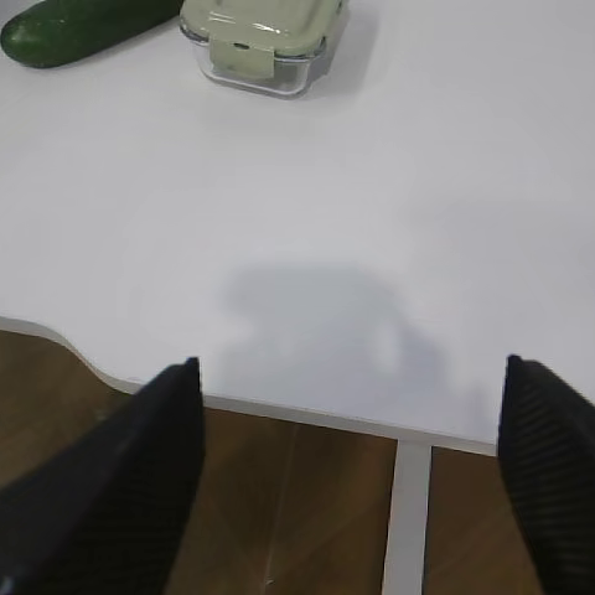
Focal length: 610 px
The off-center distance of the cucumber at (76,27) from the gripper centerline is 18.9 cm to the left.
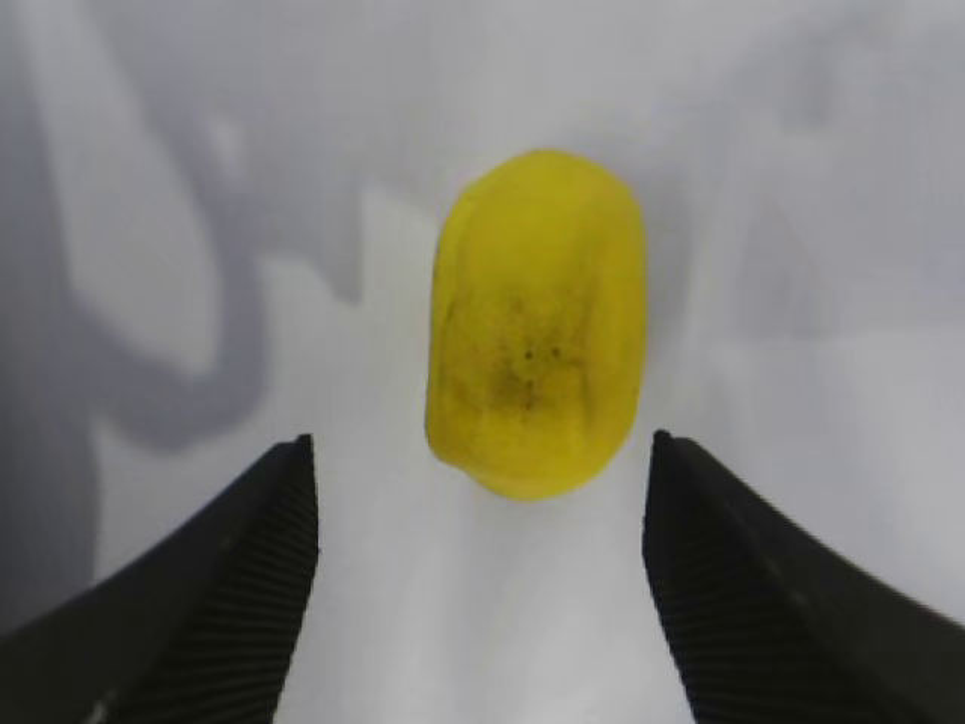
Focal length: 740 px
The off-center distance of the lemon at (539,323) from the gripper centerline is 1.1 cm to the right.
